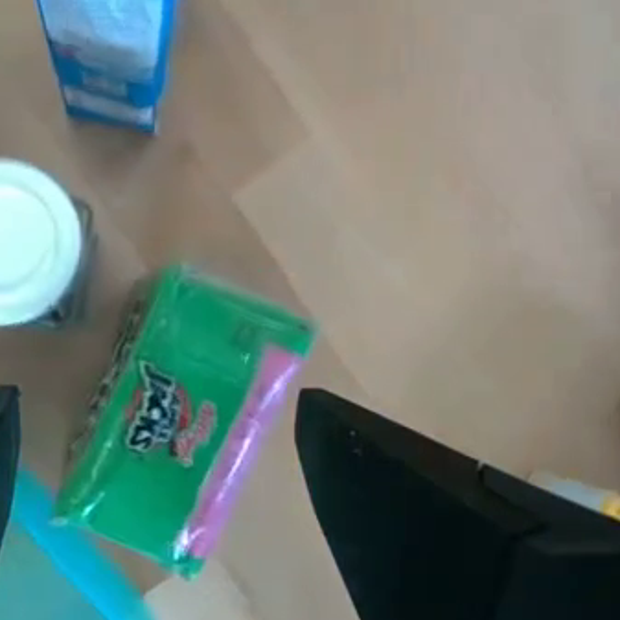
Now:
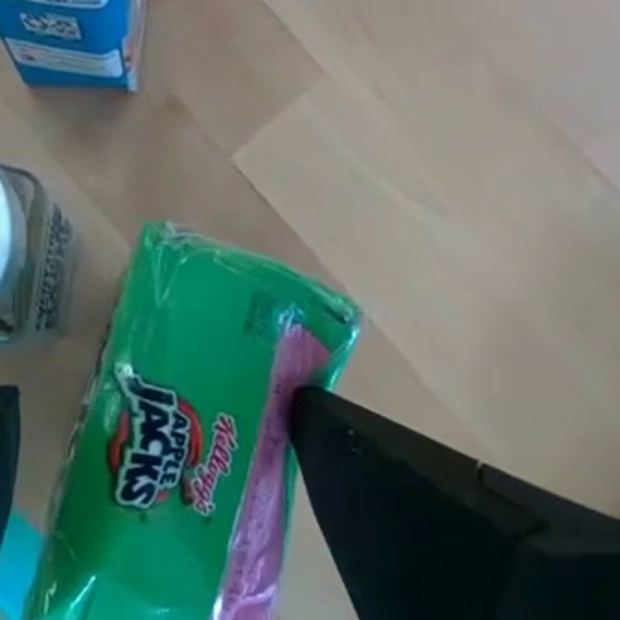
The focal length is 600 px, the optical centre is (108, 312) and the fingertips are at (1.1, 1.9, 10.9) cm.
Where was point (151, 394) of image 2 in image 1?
[158, 378]
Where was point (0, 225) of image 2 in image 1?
[75, 247]
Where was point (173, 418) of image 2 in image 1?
[171, 396]
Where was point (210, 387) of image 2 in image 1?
[200, 380]
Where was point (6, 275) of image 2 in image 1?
[71, 283]
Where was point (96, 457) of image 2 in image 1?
[120, 410]
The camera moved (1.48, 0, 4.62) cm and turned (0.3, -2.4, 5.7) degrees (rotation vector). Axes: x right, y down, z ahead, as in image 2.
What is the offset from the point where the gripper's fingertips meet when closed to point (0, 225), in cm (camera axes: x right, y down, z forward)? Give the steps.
Same point in image 1: (75, 247)
Lens distortion: small
With the camera's turn undone = (75, 247) rotated by (-0.3, 2.4, -5.7) degrees = (94, 253)
Disparity in x = 94 - 0 = 94 px
Pixels from centre = 94 - 108 = -14 px
Depth = (focal length · move right - pixels from centre · move ahead) / disparity = (600 · 1.48 - (-14) · 4.62) / 94 = (888 - (-64.68)) / 94 = 952.68 / 94 = 10.1 cm
Right of the camera = (x - centre x) · depth / focal length = (0 - 108) · 10.1 / 600 = -1.8 cm
Down from the camera = (y - centre y) · depth / focal length = (225 - 312) · 10.1 / 600 = -1.5 cm
Offset = (right, down, depth) - fingertips = (-1.8, -1.5, 10.1) - (1.1, 1.9, 10.9) = (-2.9, -3.4, -0.8) cm
Is that point where the fingertips would close? no
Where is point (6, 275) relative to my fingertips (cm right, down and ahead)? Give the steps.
Same point in image 1: (71, 283)
Lens distortion: small
With the camera's turn undone = (71, 283) rotated by (-0.3, 2.4, -5.7) degrees = (94, 289)
Disparity in x = 94 - 6 = 88 px
Pixels from centre = 94 - 108 = -14 px
Depth = (focal length · move right - pixels from centre · move ahead) / disparity = (600 · 1.48 - (-14) · 4.62) / 88 = (888 - (-64.68)) / 88 = 952.68 / 88 = 10.8 cm
Right of the camera = (x - centre x) · depth / focal length = (6 - 108) · 10.8 / 600 = -1.8 cm
Down from the camera = (y - centre y) · depth / focal length = (275 - 312) · 10.8 / 600 = -0.7 cm
Offset = (right, down, depth) - fingertips = (-1.8, -0.7, 10.8) - (1.1, 1.9, 10.9) = (-2.9, -2.6, -0.1) cm
Is that point where the fingertips would close? no
